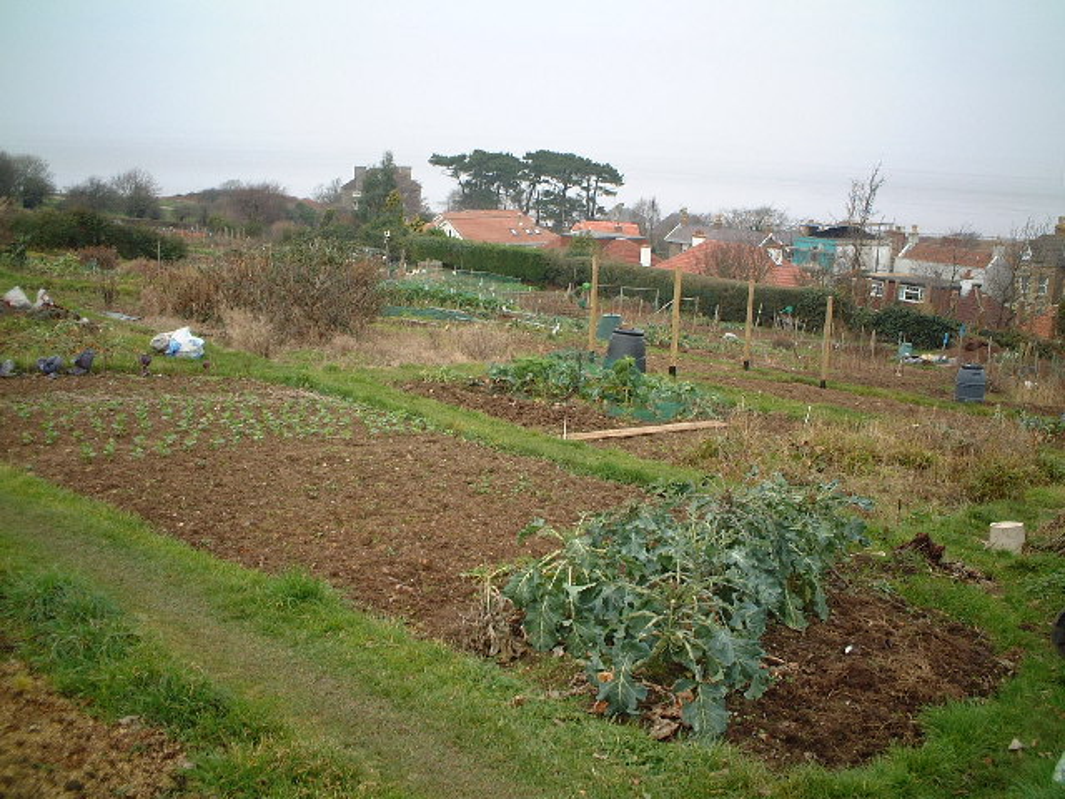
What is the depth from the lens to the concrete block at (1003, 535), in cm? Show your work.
Edges: (987, 537), (1025, 537)
Real size across the view ≈ 31.9 cm
Apparent size = 1025 - 987 = 38 px
Focal length ≈ 950 px
Depth = focal length * real size / apparent size = 950 * 31.9 / 38 = 797.5 cm
